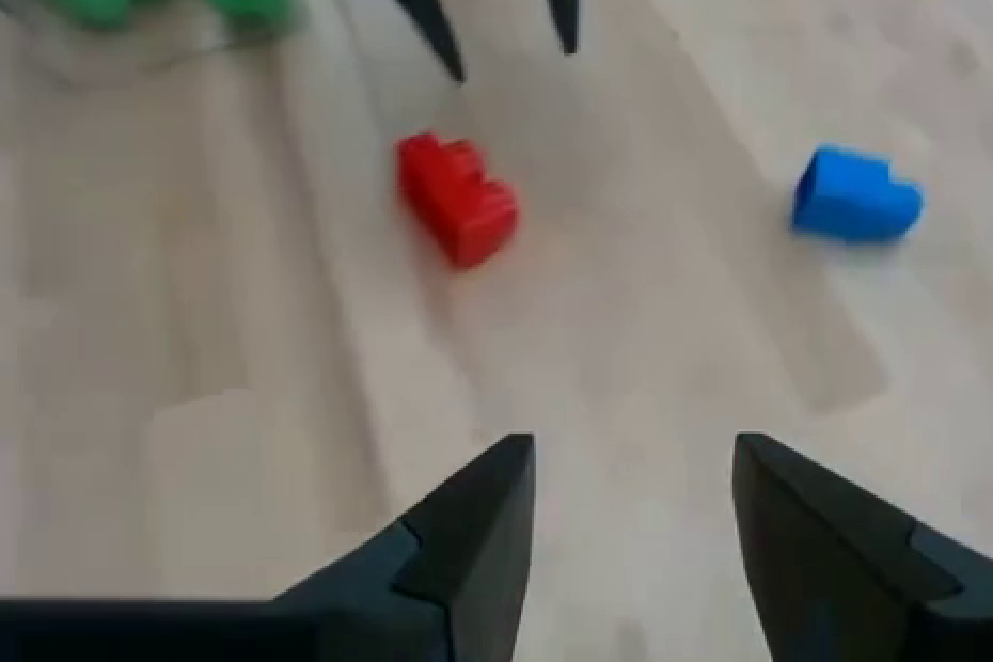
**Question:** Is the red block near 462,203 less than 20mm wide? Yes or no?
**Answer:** no

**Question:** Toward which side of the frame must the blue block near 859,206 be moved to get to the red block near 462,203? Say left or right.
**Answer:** left

